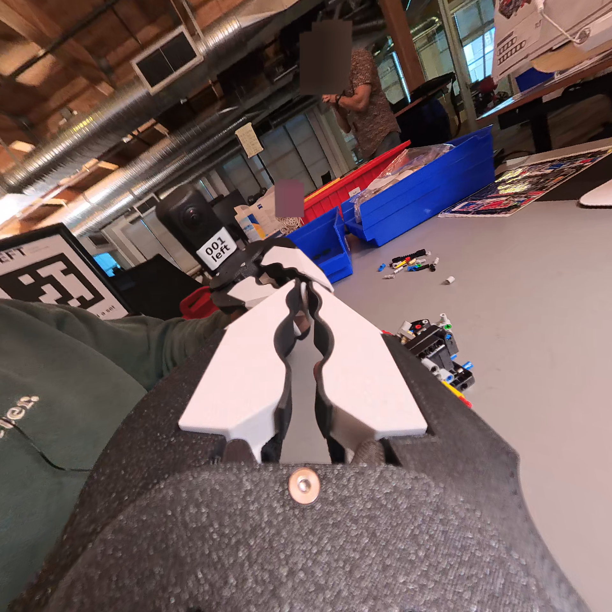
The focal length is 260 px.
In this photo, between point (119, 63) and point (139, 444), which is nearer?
point (139, 444)

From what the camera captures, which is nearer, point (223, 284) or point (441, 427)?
point (441, 427)

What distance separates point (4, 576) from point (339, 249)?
0.704 metres

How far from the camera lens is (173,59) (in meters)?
2.780

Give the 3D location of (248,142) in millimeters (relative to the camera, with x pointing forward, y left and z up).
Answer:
(3228, 723, 2054)

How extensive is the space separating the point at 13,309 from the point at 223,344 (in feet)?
1.139

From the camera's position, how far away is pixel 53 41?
8.050 feet

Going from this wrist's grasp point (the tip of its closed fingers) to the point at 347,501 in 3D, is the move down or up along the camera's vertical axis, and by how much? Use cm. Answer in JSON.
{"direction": "down", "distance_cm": 5.1}

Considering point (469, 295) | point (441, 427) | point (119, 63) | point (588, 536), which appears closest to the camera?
point (441, 427)

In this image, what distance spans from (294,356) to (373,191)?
46.4 cm

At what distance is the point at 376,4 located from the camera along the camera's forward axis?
4139 mm

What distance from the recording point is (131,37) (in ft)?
9.996

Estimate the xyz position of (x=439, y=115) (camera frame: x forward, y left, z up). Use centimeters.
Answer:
(289.0, -149.8, 214.3)

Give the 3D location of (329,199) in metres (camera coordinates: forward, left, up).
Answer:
(0.853, -0.077, 0.354)

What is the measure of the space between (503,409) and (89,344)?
45.1 centimetres

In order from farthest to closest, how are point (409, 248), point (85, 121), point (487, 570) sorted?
point (85, 121)
point (409, 248)
point (487, 570)

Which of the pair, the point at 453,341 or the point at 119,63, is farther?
the point at 119,63

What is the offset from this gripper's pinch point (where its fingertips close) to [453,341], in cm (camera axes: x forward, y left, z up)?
(3.9, -11.0, -4.1)

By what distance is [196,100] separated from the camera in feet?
14.172

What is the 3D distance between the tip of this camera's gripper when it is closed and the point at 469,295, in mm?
220

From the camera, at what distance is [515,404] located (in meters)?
0.169

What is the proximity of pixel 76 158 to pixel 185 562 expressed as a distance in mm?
4699

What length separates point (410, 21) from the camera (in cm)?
458.9

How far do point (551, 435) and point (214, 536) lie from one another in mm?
189

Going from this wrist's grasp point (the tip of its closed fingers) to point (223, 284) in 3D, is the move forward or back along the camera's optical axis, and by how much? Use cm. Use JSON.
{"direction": "forward", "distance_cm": 9.7}

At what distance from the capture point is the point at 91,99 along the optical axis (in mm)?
3343

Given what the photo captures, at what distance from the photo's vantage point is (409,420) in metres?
0.065
